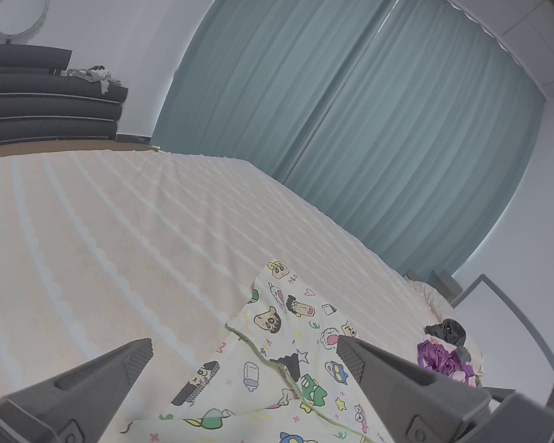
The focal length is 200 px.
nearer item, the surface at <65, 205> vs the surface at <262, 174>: the surface at <65, 205>
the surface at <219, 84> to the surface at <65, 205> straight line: 6.0 feet
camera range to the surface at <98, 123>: 4.0 feet
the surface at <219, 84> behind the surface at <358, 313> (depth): 3.6 feet
